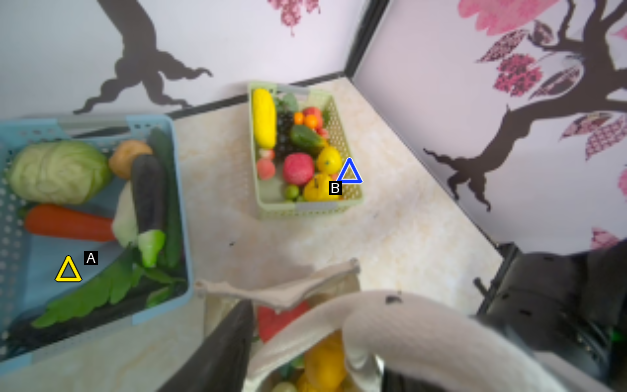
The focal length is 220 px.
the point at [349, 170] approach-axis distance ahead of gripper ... 377 mm
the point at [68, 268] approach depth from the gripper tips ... 171 mm
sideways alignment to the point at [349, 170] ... right: 77 mm
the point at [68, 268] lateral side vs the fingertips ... left
